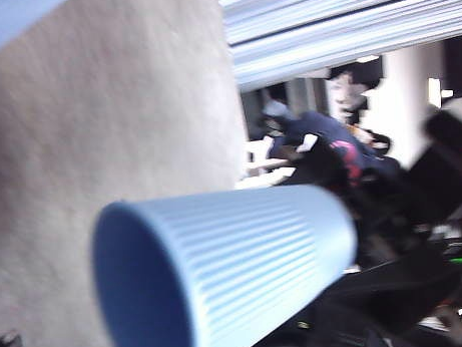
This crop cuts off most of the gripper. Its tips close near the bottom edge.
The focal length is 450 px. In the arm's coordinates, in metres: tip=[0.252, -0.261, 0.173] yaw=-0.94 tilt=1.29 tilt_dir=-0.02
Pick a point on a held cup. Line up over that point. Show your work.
Held cup: pixel (216, 284)
Spot straight below the gripper: left of the image
Offset right in the image: about 0.010 m
Offset up in the image: about 0.021 m
Image right, in the arm's axes = (cos(yaw), sin(yaw)) = (cos(-0.94), sin(-0.94)) = (0.590, -0.808)
Image up, in the arm's axes = (-sin(yaw), cos(yaw)) = (0.808, 0.590)
Move = offset right * image right + offset up * image up = 0.010 * (0.590, -0.808) + 0.021 * (0.808, 0.590) = (0.023, 0.004) m
New position = tip + move = (0.252, -0.261) + (0.023, 0.004) = (0.275, -0.257) m
Length of the move = sqrt(0.023^2 + 0.004^2) = 0.023 m
Lined up already (within 0.02 m)? 0.023 >= 0.02, so no
